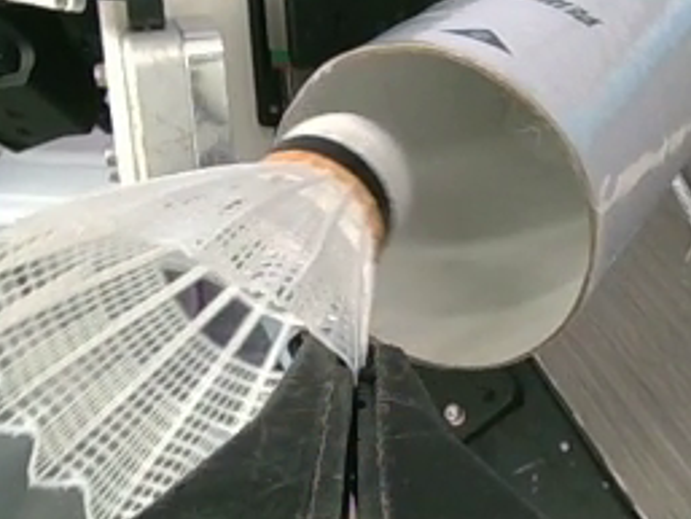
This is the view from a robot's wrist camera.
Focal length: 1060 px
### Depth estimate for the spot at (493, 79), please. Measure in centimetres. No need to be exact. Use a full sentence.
The z-distance from the camera to the spot at (493, 79) is 18 centimetres.

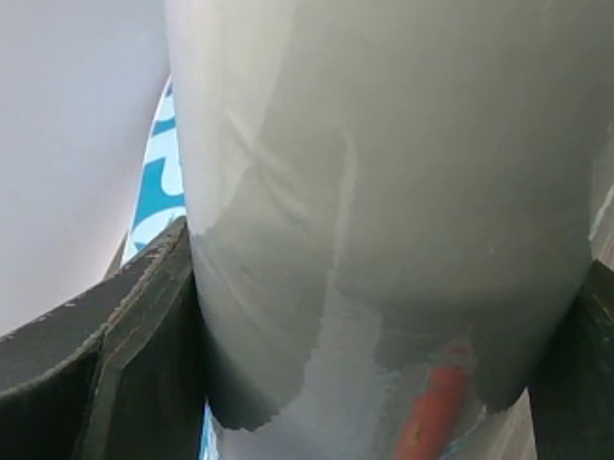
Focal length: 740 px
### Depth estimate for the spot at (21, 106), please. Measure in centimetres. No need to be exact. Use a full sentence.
The z-distance from the camera to the spot at (21, 106) is 68 centimetres.

